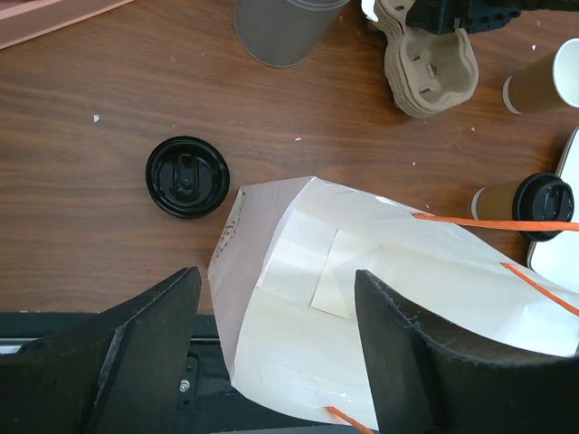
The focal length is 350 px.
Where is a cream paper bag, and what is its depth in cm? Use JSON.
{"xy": [298, 235], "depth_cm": 45.6}
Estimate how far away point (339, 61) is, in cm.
46.3
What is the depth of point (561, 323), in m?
0.242
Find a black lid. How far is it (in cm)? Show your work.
Pixel: (187, 172)
Opposite edges: (146, 177), (229, 177)
Apparent size = 229 - 146 = 83 px
True size ≈ 8.8 cm
Distance = focal length · true size / apparent size = 350 · 8.8 / 83 = 37.1 cm
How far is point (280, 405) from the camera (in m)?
0.176
